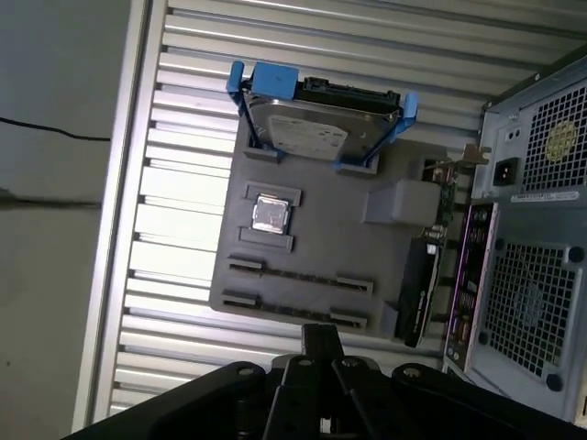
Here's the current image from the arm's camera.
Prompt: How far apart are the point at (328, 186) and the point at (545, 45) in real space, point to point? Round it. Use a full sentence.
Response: The point at (328, 186) and the point at (545, 45) are 0.27 m apart.

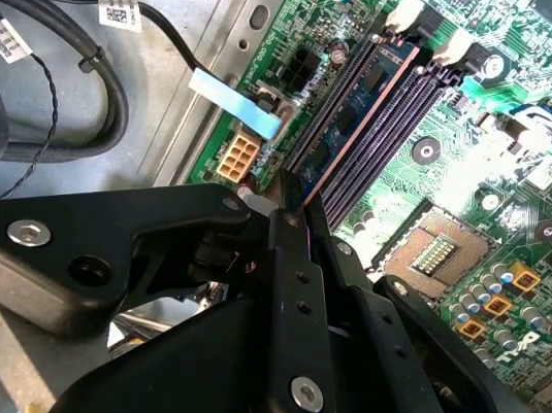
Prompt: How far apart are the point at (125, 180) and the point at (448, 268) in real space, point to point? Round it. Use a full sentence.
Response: The point at (125, 180) and the point at (448, 268) are 0.16 m apart.

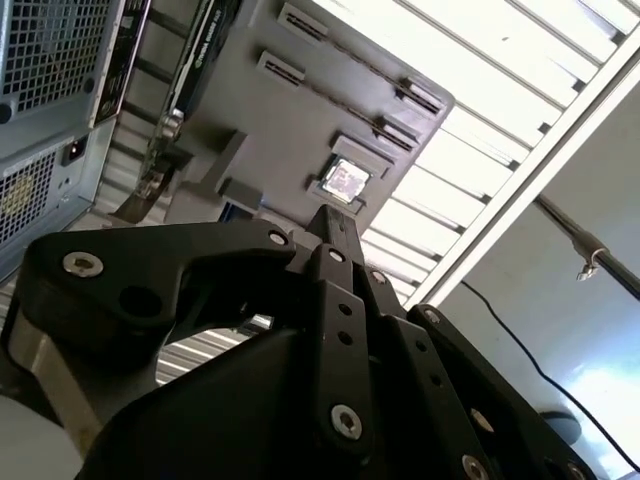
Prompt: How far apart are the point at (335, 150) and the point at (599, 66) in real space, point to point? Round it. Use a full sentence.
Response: The point at (335, 150) and the point at (599, 66) are 0.23 m apart.

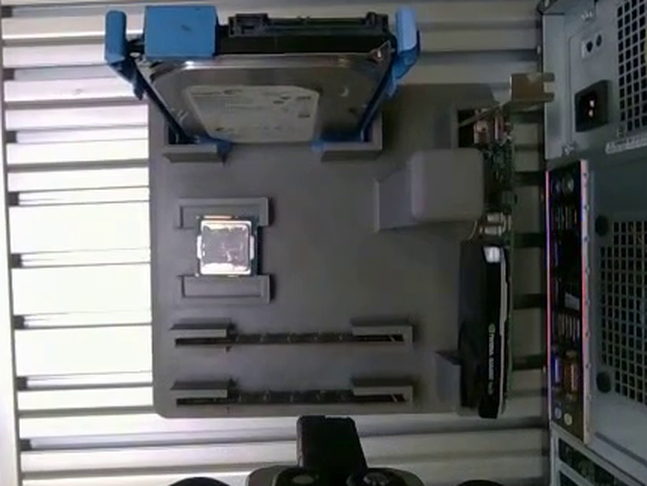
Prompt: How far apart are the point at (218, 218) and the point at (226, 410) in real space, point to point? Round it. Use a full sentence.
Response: The point at (218, 218) and the point at (226, 410) are 0.11 m apart.

